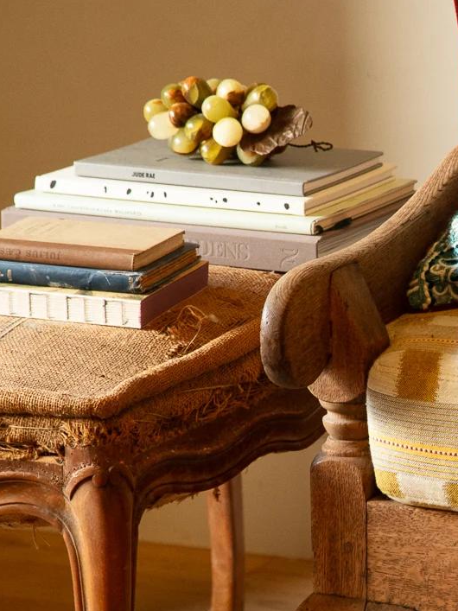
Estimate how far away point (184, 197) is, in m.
3.855
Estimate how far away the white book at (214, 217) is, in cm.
384.9
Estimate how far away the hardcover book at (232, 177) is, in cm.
387.1
